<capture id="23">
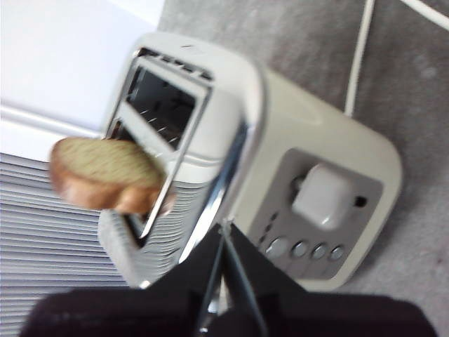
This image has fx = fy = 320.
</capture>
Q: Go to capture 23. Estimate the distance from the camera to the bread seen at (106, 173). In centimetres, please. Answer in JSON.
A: {"value_cm": 22.1}
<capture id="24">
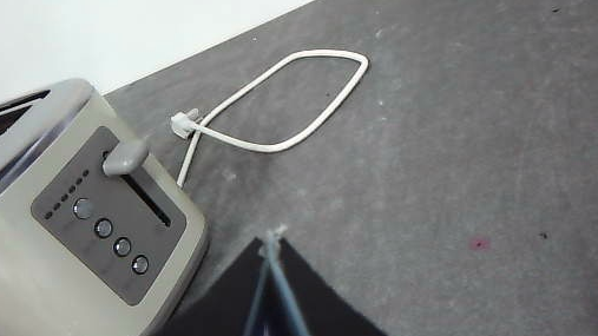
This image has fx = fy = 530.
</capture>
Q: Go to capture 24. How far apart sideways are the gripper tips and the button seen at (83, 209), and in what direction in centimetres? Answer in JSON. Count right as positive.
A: {"right_cm": -13.0}
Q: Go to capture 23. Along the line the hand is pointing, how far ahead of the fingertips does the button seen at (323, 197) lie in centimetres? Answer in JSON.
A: {"value_cm": 3.0}
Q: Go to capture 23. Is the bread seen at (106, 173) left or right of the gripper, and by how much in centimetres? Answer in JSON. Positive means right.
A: {"right_cm": -8.6}
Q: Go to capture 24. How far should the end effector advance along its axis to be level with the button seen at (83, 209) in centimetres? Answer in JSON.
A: {"value_cm": 20.1}
